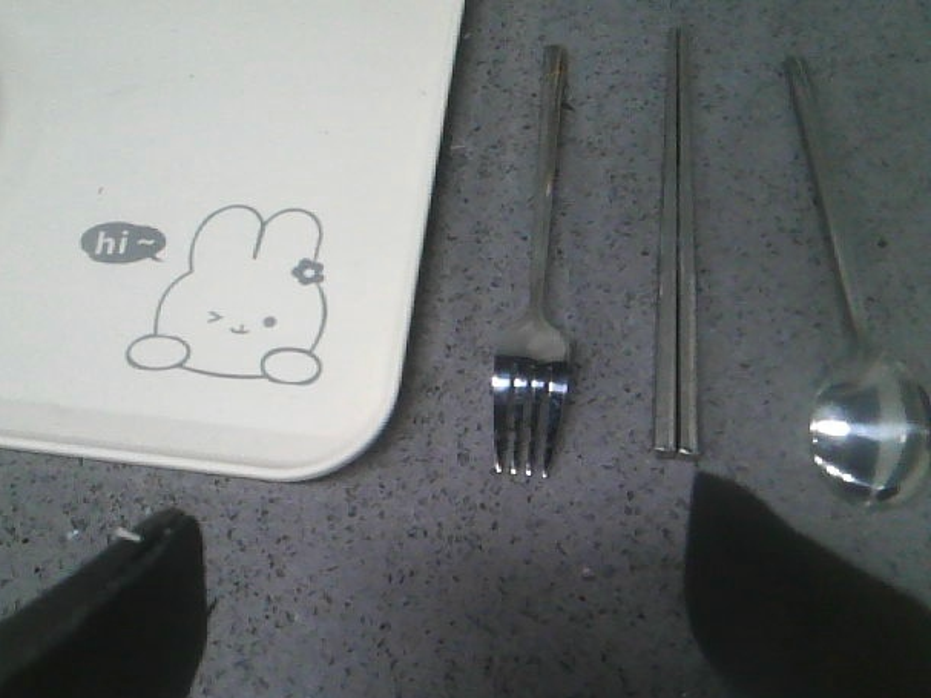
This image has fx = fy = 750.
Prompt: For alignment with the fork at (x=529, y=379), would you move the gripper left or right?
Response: right

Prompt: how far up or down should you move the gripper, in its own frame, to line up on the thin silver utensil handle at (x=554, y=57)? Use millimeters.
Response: up: 74

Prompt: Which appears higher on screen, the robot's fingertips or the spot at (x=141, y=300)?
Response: the spot at (x=141, y=300)

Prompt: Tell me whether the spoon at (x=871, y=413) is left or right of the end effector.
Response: right

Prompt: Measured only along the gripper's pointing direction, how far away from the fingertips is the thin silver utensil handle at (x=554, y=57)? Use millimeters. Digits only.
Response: 242

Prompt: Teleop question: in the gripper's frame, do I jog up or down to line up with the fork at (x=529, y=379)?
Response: down

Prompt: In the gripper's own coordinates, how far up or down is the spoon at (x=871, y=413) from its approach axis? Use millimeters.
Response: down: 33

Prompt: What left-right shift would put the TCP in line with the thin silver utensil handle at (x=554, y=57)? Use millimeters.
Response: right: 45

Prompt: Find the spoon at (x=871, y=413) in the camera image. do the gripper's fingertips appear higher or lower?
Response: lower

